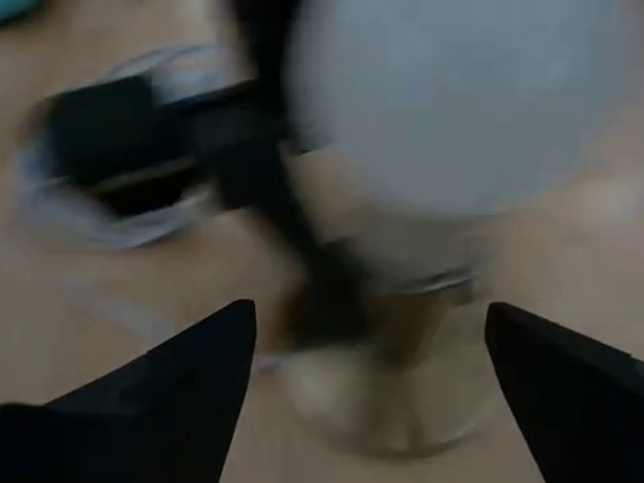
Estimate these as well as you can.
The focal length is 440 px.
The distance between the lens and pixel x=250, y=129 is 12 cm.
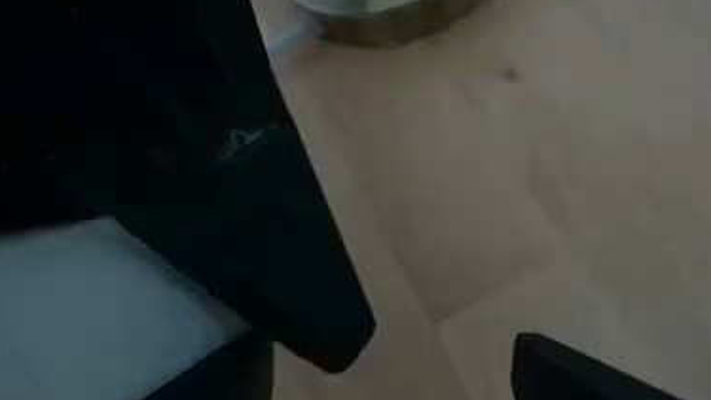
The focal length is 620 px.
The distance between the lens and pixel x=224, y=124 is 8 cm.
